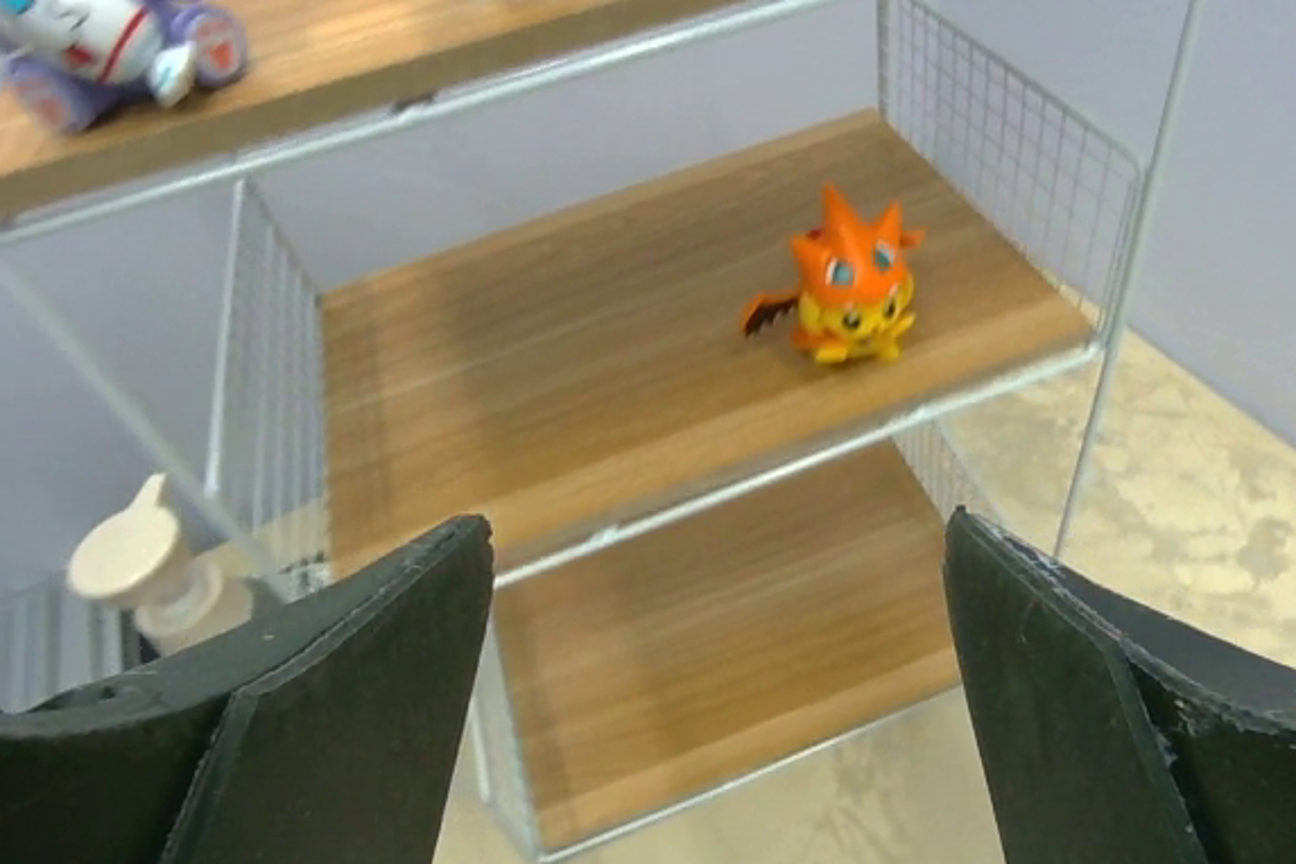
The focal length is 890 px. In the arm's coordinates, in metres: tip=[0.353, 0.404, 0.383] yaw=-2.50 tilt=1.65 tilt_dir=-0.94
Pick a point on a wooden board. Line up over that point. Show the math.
Wooden board: at (555, 378)
Where the gripper would land: below the image
Offset right in the image ~ -0.082 m
Offset up in the image ~ 0.170 m
Image right, in the arm's axes = (cos(yaw), sin(yaw)) = (cos(-2.50), sin(-2.50)) = (-0.801, -0.598)
Image up, in the arm's axes = (-sin(yaw), cos(yaw)) = (0.598, -0.801)
Move = offset right * image right + offset up * image up = -0.082 * (-0.801, -0.598) + 0.170 * (0.598, -0.801) = (0.167, -0.087) m
Goal = tip + move = (0.353, 0.404) + (0.167, -0.087) = (0.520, 0.317) m
Distance to move = sqrt(0.167**2 + (-0.087)**2) = 0.188 m
Lined up already (within 0.02 m)? 0.188 >= 0.02, so no
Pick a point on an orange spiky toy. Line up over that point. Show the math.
Orange spiky toy: at (851, 297)
Where the gripper would land: below the image
Offset right in the image ~ 0.035 m
Offset up in the image ~ 0.140 m
Image right, in the arm's axes = (cos(yaw), sin(yaw)) = (cos(-2.50), sin(-2.50)) = (-0.801, -0.598)
Image up, in the arm's axes = (-sin(yaw), cos(yaw)) = (0.598, -0.801)
Move = offset right * image right + offset up * image up = 0.035 * (-0.801, -0.598) + 0.140 * (0.598, -0.801) = (0.056, -0.133) m
Goal = tip + move = (0.353, 0.404) + (0.056, -0.133) = (0.409, 0.271) m
Distance to move = sqrt(0.056**2 + (-0.133)**2) = 0.144 m
Lined up already (within 0.02 m)? 0.144 >= 0.02, so no
